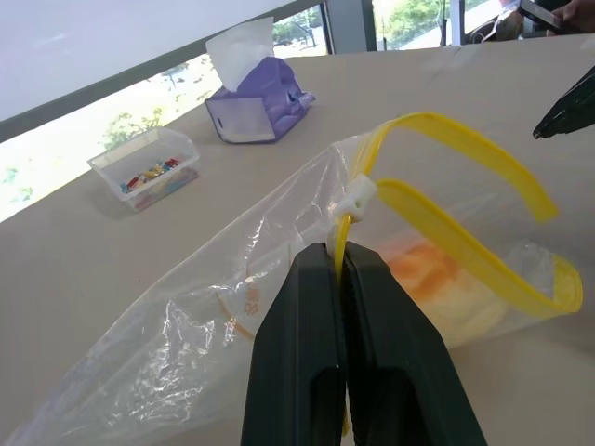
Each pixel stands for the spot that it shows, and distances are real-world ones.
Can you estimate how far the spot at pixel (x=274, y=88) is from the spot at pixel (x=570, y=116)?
Around 325 millimeters.
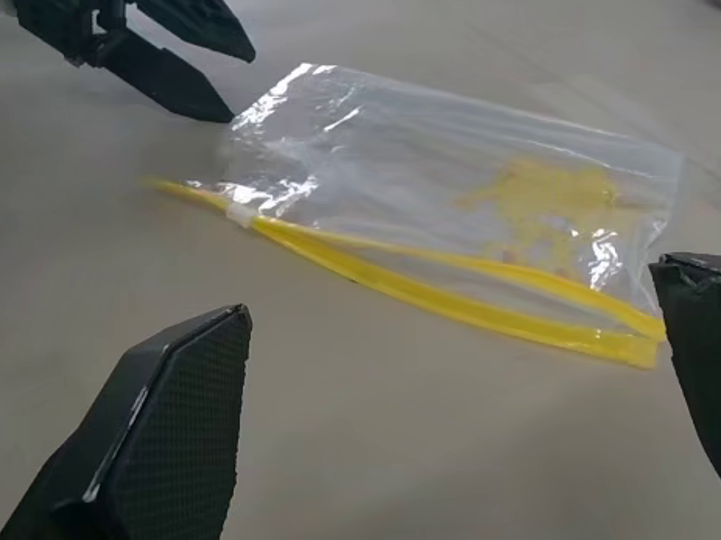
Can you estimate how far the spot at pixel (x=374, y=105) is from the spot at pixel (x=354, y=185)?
Around 70 millimeters.
